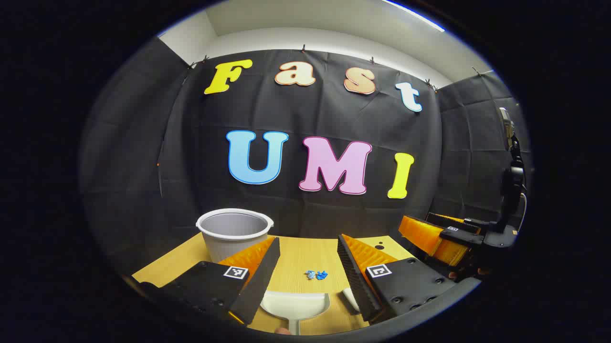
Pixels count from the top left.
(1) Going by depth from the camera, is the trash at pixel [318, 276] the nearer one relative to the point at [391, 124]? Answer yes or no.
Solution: Yes.
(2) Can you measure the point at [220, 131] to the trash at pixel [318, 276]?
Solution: 895 mm.
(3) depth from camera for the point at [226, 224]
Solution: 474 mm.
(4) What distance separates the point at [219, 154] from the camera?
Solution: 717 mm.
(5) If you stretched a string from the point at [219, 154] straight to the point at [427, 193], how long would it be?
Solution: 1294 mm.
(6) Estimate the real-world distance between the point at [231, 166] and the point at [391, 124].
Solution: 914 mm.
